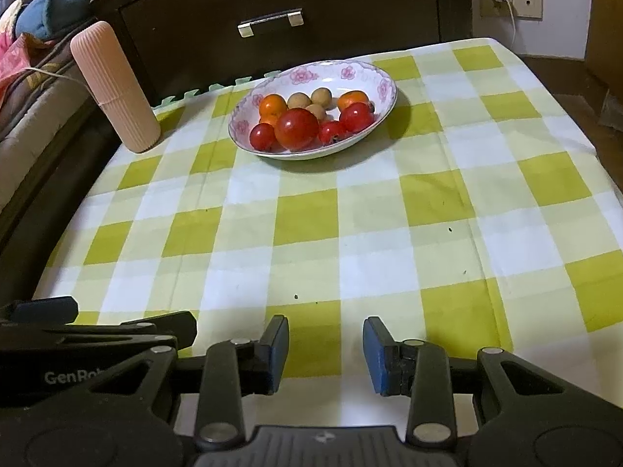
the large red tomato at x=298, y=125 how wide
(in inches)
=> 1.6
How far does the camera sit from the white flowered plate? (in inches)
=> 15.9
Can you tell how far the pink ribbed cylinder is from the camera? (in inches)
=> 12.2
